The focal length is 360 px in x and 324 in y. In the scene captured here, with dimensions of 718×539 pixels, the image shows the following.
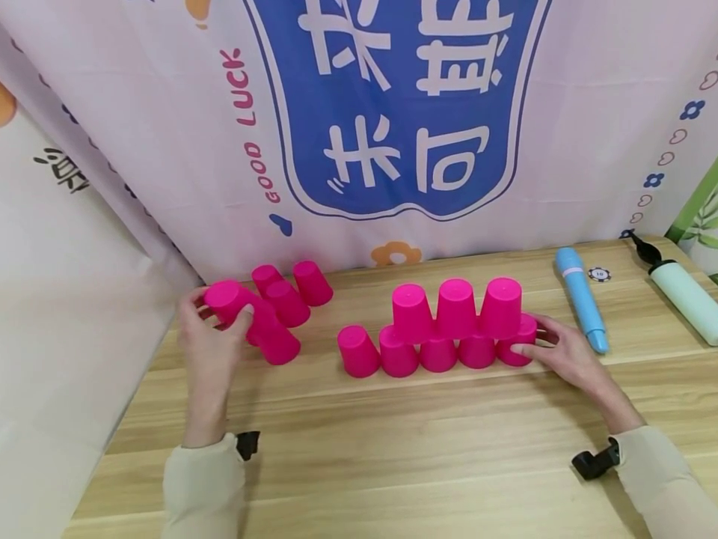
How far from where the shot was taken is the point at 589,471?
38.1 centimetres

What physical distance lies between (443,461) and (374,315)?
28.0 centimetres

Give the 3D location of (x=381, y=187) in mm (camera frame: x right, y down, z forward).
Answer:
(39, -156, 620)

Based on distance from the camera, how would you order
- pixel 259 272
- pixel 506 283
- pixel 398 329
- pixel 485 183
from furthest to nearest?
pixel 259 272, pixel 485 183, pixel 398 329, pixel 506 283

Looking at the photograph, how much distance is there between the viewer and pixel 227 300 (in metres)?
0.465

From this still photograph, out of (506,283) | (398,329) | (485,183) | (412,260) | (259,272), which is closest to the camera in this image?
(506,283)

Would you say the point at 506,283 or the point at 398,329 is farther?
the point at 398,329

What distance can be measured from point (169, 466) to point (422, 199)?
52.1cm

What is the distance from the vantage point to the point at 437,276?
0.706 metres

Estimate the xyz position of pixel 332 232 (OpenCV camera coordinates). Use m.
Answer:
(-0.049, -0.076, 0.691)

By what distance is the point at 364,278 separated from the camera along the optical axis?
0.739 metres

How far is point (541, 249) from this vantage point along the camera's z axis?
71.4 centimetres

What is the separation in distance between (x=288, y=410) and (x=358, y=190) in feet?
1.312

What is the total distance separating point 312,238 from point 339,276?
0.373 ft

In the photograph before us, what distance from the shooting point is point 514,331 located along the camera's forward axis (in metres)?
0.477

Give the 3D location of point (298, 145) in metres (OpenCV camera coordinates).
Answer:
(-0.090, -0.209, 0.566)

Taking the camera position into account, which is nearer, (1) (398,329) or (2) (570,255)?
(1) (398,329)

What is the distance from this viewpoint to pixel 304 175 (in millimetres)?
607

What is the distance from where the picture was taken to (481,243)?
0.720 metres

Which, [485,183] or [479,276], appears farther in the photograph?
[479,276]

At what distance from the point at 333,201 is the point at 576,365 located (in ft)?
1.547

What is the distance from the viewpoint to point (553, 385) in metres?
0.493

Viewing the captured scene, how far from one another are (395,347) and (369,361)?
0.224ft
